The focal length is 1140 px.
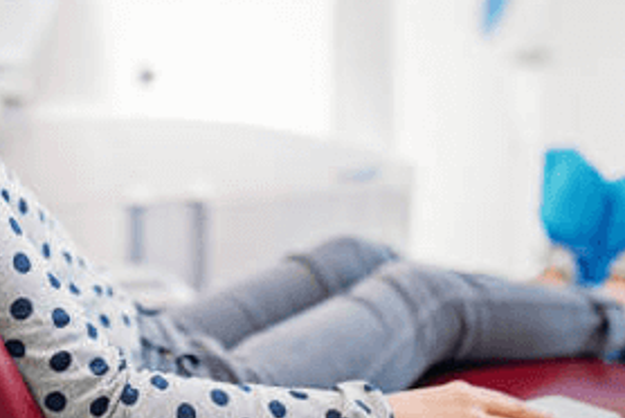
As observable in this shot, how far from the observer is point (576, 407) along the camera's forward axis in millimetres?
925

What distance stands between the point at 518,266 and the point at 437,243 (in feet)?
0.72

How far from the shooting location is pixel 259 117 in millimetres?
2504

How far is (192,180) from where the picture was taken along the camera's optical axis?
1.83 metres

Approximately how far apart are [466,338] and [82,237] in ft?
2.50

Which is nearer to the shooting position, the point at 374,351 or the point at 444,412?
the point at 444,412

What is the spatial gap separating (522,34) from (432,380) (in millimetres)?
979

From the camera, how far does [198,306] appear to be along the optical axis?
1311mm

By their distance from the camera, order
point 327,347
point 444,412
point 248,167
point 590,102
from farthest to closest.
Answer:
1. point 590,102
2. point 248,167
3. point 327,347
4. point 444,412

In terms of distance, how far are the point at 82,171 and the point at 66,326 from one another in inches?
39.0

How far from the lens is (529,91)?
225 cm

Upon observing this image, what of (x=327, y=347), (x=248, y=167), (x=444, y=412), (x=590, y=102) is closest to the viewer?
(x=444, y=412)

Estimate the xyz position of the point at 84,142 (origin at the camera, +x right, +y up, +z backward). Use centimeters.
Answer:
(-35, 10, -174)

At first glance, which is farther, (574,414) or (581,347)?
(581,347)

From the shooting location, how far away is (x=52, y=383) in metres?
0.77

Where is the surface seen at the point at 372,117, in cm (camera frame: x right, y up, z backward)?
(10, 15, -191)

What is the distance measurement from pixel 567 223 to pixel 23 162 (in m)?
0.80

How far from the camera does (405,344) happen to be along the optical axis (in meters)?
1.18

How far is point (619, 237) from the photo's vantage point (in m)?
1.41

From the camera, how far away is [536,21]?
6.72ft

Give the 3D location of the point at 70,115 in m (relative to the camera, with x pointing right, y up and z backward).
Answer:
(-0.37, 0.14, -1.73)

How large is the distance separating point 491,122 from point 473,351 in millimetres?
1625
